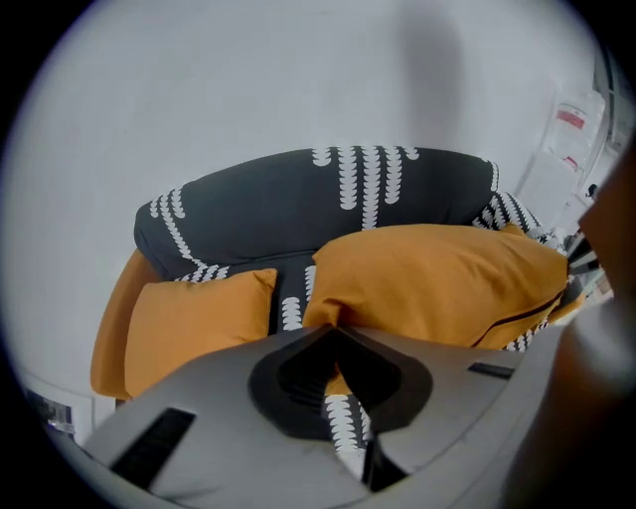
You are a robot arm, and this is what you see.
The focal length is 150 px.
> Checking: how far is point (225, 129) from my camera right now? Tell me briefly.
Point (225, 129) appears at a camera distance of 275 millimeters.
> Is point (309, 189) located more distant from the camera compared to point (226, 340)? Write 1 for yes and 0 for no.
1
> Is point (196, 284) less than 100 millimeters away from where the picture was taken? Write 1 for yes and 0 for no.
0
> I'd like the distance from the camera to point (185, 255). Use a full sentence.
The estimated depth of point (185, 255) from the camera is 429 millimeters.
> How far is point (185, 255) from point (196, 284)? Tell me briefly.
The Euclidean distance from point (185, 255) to point (196, 284) measures 270 millimeters.
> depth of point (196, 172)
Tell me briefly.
From the lens, point (196, 172) is about 333 millimeters away.
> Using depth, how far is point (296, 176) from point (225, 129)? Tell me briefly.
The distance from point (296, 176) to point (225, 129) is 230 millimeters.
